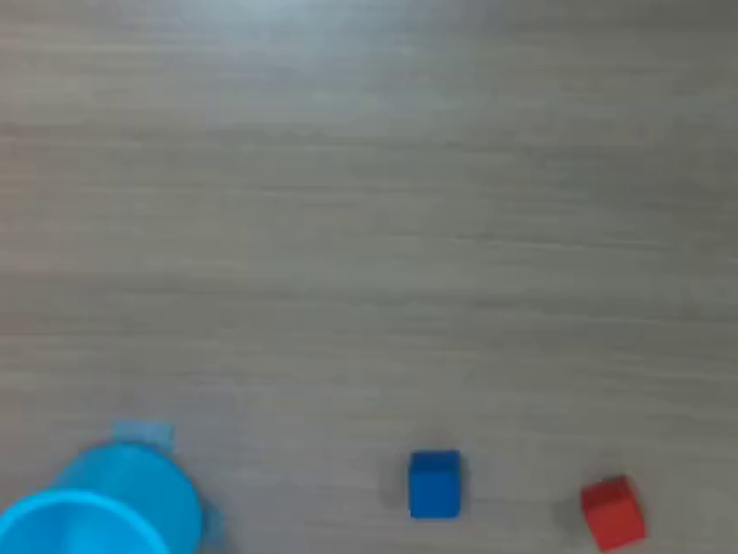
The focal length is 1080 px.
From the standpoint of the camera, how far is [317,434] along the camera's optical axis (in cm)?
58.3

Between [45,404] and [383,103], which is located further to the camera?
[45,404]

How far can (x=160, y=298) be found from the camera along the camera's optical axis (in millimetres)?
571

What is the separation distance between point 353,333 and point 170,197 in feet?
0.382

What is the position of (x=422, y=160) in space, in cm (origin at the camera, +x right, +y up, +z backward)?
(2.6, 5.8, -53.5)

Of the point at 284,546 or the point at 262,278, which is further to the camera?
the point at 284,546

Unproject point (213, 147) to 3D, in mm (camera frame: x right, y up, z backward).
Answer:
(-78, 65, -545)

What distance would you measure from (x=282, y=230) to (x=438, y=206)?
0.081m

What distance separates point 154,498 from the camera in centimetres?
55.2

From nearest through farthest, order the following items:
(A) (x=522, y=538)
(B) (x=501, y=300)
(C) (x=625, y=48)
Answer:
(C) (x=625, y=48)
(B) (x=501, y=300)
(A) (x=522, y=538)

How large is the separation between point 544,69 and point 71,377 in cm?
29.6

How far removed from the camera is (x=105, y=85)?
0.542 meters

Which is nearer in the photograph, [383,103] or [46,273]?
[383,103]

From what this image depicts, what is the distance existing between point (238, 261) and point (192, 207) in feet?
0.117

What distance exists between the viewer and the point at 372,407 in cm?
57.5

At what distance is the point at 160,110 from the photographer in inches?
21.36

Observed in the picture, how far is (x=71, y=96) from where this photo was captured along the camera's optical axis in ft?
1.790

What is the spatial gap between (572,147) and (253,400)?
0.701 feet

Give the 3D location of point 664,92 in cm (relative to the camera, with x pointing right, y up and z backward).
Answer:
(14.2, 8.9, -51.3)

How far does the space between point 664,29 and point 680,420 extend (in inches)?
7.89

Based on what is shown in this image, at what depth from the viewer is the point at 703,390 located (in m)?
0.553

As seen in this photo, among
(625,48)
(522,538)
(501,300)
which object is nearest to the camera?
(625,48)

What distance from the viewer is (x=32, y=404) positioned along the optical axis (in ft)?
1.952
